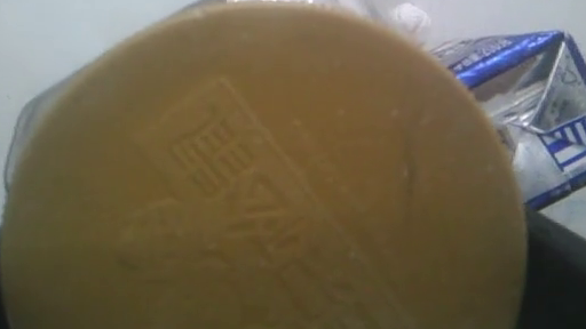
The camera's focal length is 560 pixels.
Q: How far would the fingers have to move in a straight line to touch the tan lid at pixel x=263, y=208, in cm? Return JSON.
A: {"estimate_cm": 4.3}
